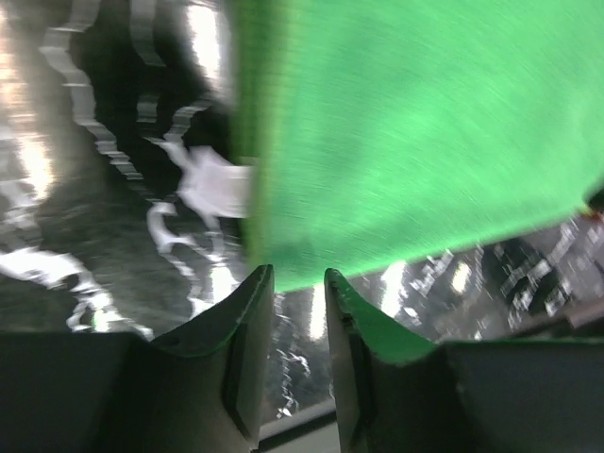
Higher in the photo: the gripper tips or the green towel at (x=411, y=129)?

the green towel at (x=411, y=129)

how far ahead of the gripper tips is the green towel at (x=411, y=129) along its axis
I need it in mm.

roughly 58 mm

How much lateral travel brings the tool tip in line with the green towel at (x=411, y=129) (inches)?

2.0 in right

